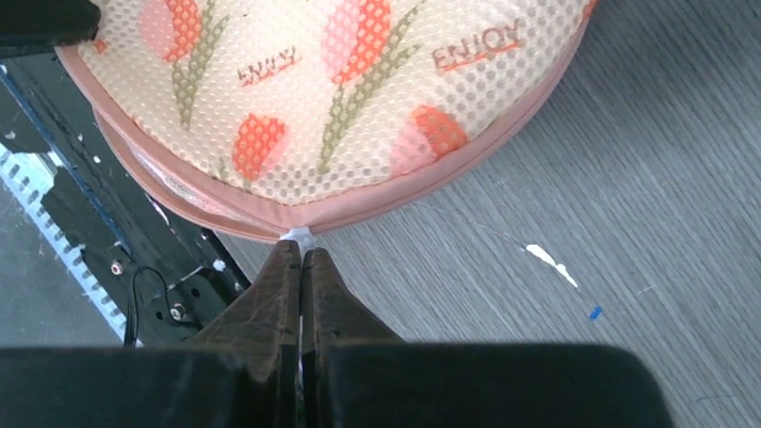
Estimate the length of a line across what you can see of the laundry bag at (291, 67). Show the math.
True size ≈ 15.0 cm
Endpoints: (65, 67), (564, 67)
Apparent size = 564 - 65 = 499 px
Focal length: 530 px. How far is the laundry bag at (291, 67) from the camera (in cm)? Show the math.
Distance = focal length × true size / apparent size = 530 × 15.0 / 499 = 15.9 cm
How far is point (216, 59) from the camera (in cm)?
16.5
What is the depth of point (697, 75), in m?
0.185
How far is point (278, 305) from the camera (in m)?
0.098
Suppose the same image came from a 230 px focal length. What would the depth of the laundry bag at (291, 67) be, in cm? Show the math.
Distance = focal length × true size / apparent size = 230 × 15.0 / 499 = 6.9 cm
